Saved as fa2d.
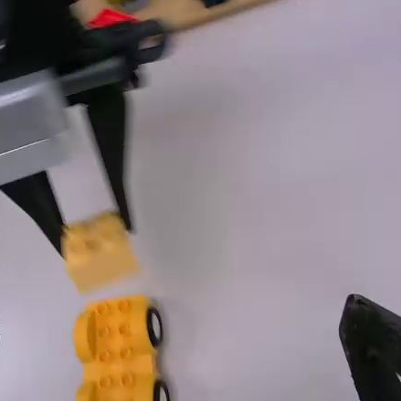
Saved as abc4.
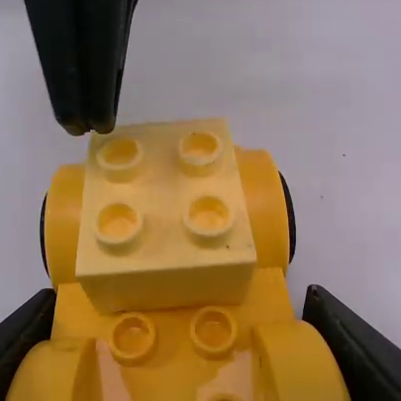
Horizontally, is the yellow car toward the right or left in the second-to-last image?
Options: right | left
left
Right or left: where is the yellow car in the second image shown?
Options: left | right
right
